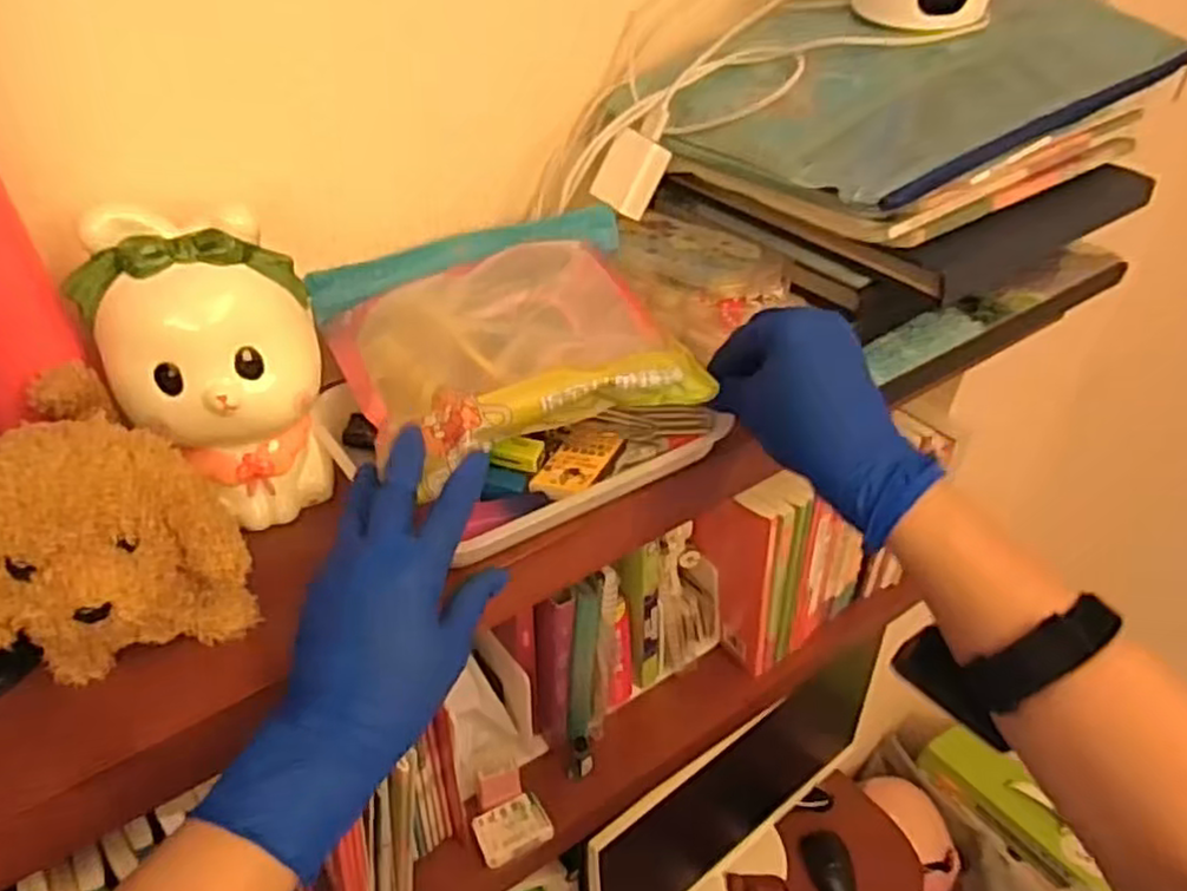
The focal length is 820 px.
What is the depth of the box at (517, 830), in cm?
70.9
